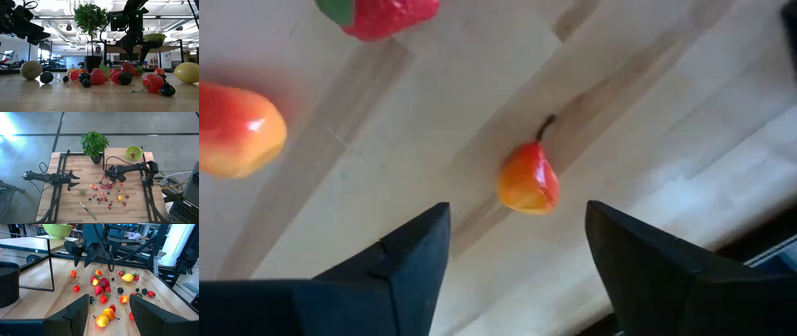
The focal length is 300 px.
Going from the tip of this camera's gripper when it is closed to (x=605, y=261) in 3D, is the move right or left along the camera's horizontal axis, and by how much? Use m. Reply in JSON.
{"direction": "right", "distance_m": 0.023}

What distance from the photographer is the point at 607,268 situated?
9.2 centimetres

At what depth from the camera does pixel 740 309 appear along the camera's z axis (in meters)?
0.048

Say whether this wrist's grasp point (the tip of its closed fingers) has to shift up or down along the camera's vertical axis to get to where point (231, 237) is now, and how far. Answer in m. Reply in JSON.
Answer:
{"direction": "down", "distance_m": 0.019}

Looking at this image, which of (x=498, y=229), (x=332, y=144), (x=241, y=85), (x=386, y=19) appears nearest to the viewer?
(x=386, y=19)

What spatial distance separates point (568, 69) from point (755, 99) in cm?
12.4

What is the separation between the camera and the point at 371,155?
14.7 centimetres

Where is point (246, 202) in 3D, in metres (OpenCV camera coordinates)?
(-0.123, 0.018, 0.149)

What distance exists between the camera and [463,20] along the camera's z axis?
118mm

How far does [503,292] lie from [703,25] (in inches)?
8.83

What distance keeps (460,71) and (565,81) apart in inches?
1.97

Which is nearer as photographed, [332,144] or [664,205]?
[332,144]

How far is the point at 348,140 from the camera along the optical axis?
139mm

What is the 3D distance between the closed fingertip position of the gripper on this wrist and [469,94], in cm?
6.3

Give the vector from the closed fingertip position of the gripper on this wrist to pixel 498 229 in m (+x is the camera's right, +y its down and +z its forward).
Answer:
(-0.008, 0.023, 0.093)

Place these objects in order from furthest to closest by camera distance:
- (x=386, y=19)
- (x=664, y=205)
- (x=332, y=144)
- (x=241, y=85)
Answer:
(x=664, y=205) > (x=332, y=144) > (x=241, y=85) > (x=386, y=19)

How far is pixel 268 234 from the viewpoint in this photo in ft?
0.539

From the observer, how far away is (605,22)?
5.11 inches

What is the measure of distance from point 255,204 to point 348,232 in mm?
47

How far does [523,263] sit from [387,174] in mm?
128

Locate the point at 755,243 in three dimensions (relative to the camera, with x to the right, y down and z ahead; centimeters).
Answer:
(24.0, 7.1, 27.9)

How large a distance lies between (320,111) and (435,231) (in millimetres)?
82

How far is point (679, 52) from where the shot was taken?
0.146m

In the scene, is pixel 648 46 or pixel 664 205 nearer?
pixel 648 46

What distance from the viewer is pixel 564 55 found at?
13.5cm

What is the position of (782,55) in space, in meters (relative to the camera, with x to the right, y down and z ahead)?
(0.152, -0.059, 0.160)
